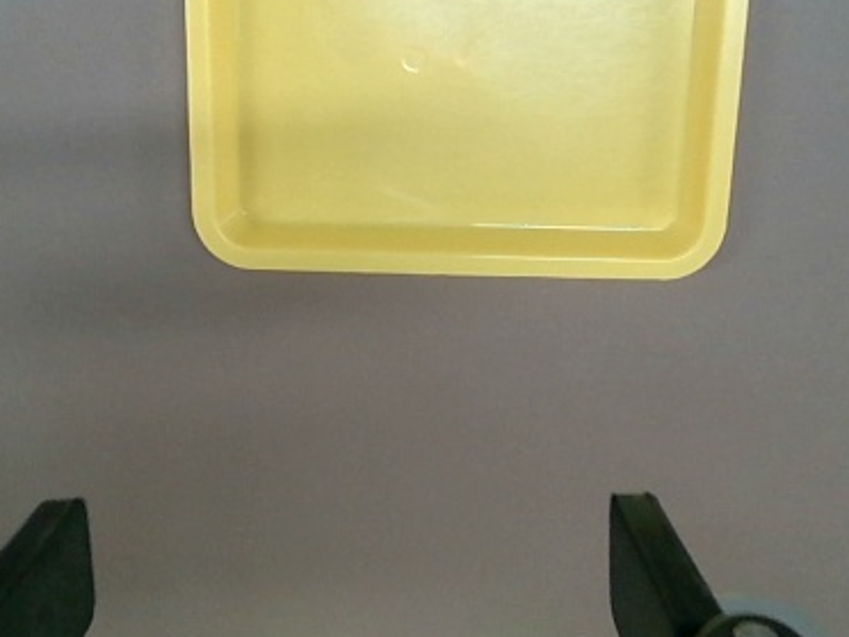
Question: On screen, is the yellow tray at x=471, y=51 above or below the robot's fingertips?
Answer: above

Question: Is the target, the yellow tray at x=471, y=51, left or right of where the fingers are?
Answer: right

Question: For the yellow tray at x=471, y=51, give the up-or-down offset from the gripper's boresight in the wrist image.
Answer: up 10.1 centimeters

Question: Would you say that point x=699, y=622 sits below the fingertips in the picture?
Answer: yes

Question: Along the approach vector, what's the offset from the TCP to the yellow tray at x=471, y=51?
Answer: 40.0 centimeters

